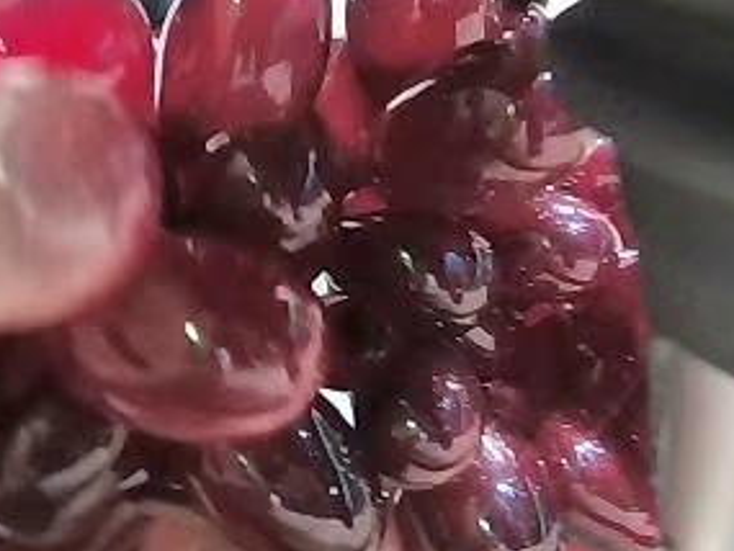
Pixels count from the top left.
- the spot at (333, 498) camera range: 9 centimeters.
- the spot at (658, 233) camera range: 6 centimeters.
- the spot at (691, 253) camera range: 6 centimeters.
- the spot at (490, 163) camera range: 11 centimeters.
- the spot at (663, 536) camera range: 8 centimeters.
